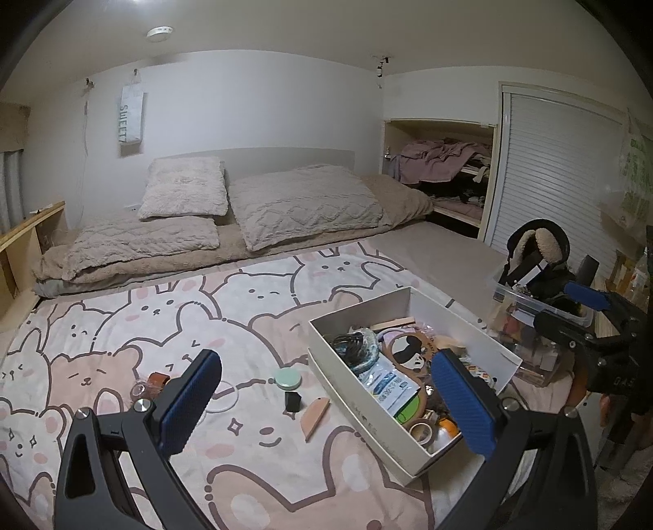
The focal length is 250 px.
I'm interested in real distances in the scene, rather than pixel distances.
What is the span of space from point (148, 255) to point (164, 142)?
0.61 meters

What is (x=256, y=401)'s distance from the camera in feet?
1.31

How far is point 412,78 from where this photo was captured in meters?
1.08

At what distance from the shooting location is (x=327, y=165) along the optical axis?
4.156ft

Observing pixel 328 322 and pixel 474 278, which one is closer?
pixel 328 322

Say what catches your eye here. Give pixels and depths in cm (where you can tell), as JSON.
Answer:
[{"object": "green round tin", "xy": [288, 377], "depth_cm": 44.5}, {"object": "clear plastic bin", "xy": [531, 322]}, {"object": "white box", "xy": [355, 391], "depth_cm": 33.4}, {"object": "clear ring", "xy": [223, 402]}]

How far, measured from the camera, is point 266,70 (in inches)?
37.07

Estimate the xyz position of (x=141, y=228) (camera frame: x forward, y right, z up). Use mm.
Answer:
(758, -700, 198)

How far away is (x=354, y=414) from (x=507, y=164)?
1.19m

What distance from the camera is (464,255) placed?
37.48 inches

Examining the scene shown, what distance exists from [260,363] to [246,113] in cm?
118.2

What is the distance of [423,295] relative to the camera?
0.52 metres

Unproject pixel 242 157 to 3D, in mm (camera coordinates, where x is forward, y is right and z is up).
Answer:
(1126, -418, 627)

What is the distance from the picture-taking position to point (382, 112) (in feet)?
4.51

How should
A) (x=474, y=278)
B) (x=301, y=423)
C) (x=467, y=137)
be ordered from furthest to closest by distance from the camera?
1. (x=467, y=137)
2. (x=474, y=278)
3. (x=301, y=423)

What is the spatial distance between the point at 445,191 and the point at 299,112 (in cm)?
96.0

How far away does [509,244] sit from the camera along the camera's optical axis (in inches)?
19.70

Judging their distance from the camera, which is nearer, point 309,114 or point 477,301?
point 477,301
